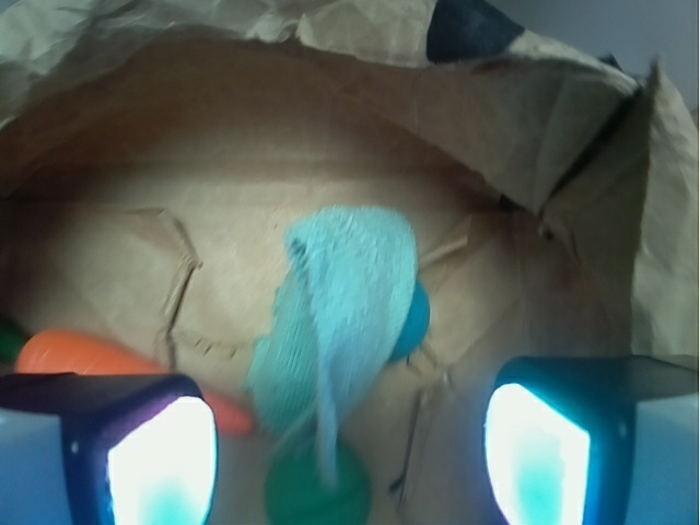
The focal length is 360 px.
What distance is the point at 183,300 from the camera at in cm? Its depth is about 16.0 cm.
Is distance camera to the point at 432,291 smaller than 10 cm? no
Looking at this photo, what's the depth of the green ball located at 317,494 in cm? Its depth is about 11.9 cm.
what is distance of the point at 295,308 to the camera
Answer in cm. Looks like 13.9 cm.
How far apart, point to point, are the blue cloth located at 340,318 and the green ball located at 317,494 in cm? Straight line: 7.3 cm.
Quick check: how far is the point at 84,213 from the point at 252,459 in cm? Looks like 13.5 cm.
Between the point at 254,342 and the point at 295,308, how far is it in cm? They're about 3.4 cm apart.
what is distance of the blue cloth located at 340,318 to the camera
Answer in cm. Around 8.6 cm.
